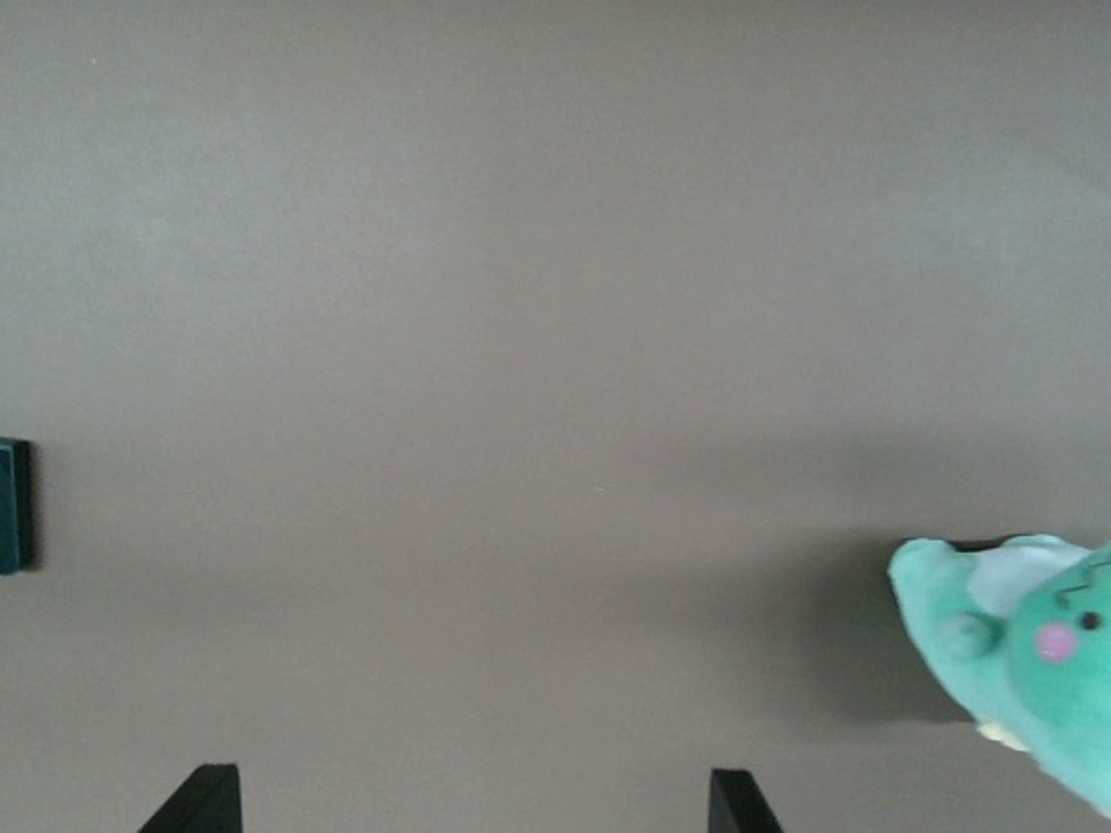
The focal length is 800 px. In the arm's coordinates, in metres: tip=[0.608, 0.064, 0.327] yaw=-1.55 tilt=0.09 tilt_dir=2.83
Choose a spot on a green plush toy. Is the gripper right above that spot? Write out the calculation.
Green plush toy: pixel (1058, 640)
Going straight down, the gripper lands at: (527, 487)
Offset right in the image ≈ 0.237 m
Offset up in the image ≈ -0.043 m
Image right, in the arm's axes = (cos(yaw), sin(yaw)) = (cos(-1.55), sin(-1.55)) = (0.021, -1.000)
Image up, in the arm's axes = (-sin(yaw), cos(yaw)) = (1.000, 0.021)
Move = offset right × image right + offset up × image up = 0.237 × (0.021, -1.000) + (-0.043) × (1.000, 0.021) = (-0.038, -0.238) m
Target = tip + move = (0.608, 0.064) + (-0.038, -0.238) = (0.570, -0.174) m
Length of the move = √((-0.038)² + (-0.238)²) = 0.241 m
Lined up (within 0.02 m)? 0.241 ≥ 0.02, so no
